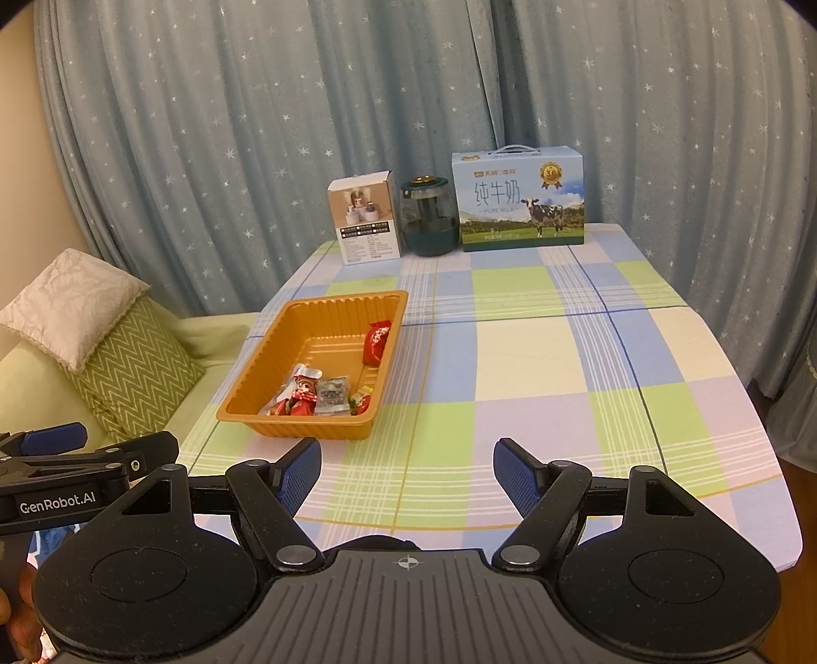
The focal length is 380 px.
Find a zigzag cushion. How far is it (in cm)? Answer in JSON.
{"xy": [137, 377], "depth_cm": 97.3}
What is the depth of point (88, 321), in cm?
82.7
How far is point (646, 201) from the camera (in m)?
0.834
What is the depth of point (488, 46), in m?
0.637
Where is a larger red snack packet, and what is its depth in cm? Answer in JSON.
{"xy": [378, 333], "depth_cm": 53.9}
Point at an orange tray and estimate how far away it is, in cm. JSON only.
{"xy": [321, 333], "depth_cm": 63.8}
